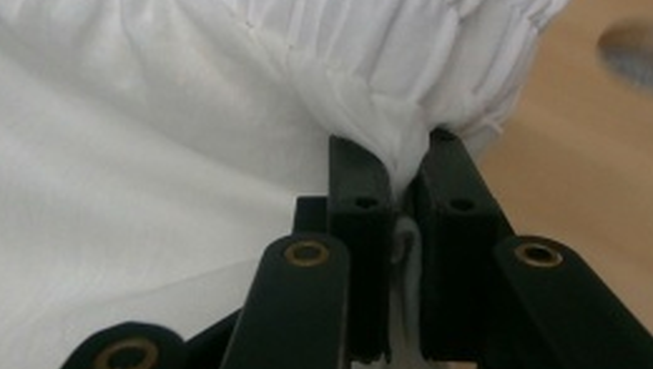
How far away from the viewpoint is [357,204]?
0.266ft

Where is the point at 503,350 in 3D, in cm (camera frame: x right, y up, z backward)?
(2.3, -2.1, -7.2)

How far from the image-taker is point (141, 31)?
116mm

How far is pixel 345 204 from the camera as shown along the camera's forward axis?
79 millimetres

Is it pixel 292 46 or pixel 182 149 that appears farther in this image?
pixel 182 149

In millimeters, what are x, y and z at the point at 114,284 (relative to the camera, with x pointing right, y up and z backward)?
(-58, -27, -152)

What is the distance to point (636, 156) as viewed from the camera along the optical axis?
230 millimetres

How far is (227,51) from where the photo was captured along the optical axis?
0.111 meters

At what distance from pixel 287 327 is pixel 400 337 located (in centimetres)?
3.6

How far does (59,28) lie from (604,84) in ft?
0.759

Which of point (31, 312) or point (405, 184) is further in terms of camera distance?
point (31, 312)

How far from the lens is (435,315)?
0.081 metres

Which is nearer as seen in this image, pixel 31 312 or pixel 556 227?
pixel 31 312

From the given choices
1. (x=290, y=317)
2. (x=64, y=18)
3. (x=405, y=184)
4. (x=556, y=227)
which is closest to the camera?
(x=290, y=317)

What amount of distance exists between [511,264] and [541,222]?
0.160m

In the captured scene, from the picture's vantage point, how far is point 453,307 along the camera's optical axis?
8.0 cm

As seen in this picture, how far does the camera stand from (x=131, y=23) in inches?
4.60

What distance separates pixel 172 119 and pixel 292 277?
0.250 ft

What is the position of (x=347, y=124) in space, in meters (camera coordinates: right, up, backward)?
(0.004, 0.011, -0.096)

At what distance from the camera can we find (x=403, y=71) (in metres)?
0.095

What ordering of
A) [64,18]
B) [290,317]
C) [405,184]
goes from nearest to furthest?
[290,317], [405,184], [64,18]

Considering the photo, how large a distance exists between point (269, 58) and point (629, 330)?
73mm

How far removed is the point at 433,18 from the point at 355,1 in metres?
0.014
